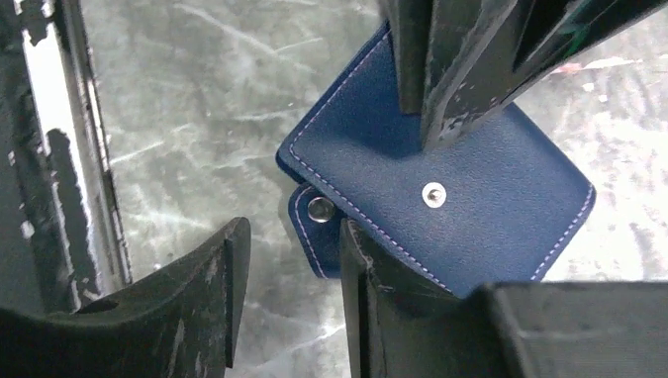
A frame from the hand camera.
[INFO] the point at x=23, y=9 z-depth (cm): 12.9
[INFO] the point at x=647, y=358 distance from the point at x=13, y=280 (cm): 16.2
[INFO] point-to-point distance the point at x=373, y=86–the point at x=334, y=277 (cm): 7.0
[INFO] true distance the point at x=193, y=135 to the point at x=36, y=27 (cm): 6.0
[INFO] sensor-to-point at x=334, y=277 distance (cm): 16.0
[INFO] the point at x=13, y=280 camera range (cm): 13.3
